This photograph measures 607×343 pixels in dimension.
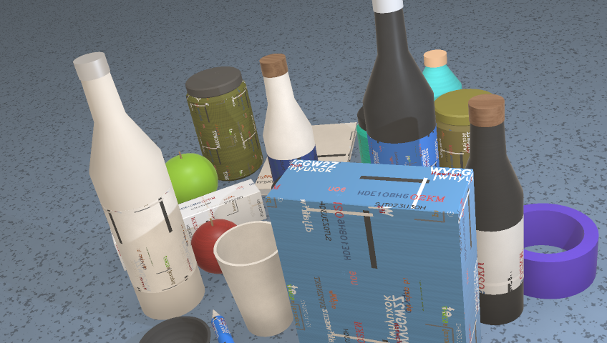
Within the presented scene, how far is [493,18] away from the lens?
140.1cm

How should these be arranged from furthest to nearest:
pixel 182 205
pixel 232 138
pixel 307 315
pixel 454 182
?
pixel 232 138, pixel 182 205, pixel 307 315, pixel 454 182

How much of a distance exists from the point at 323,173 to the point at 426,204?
0.104m

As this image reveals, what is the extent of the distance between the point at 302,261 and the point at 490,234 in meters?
0.173

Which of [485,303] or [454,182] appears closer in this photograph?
[454,182]

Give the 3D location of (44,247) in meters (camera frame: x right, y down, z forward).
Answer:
(-0.361, 0.106, 0.917)

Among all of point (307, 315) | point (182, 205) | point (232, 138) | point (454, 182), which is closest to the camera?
point (454, 182)

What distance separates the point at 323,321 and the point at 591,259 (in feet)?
0.914

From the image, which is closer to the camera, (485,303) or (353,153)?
(485,303)

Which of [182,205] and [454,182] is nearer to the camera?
[454,182]

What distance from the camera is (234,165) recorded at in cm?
96.9

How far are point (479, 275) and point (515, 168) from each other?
0.305 m

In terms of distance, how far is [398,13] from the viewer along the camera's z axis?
64.7 cm

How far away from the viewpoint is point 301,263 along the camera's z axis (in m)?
0.579

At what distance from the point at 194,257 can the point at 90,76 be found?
0.242 meters

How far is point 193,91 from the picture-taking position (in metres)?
0.922

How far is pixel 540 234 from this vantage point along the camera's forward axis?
28.92 inches

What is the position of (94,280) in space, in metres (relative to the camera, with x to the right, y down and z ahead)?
(-0.264, 0.138, 0.830)

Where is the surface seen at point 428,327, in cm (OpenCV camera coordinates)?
(10.7, 13.4, 56.2)

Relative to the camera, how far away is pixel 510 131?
3.194ft

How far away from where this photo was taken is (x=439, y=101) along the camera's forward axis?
0.835m

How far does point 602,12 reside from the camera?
52.07 inches

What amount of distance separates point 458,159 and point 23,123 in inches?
36.42
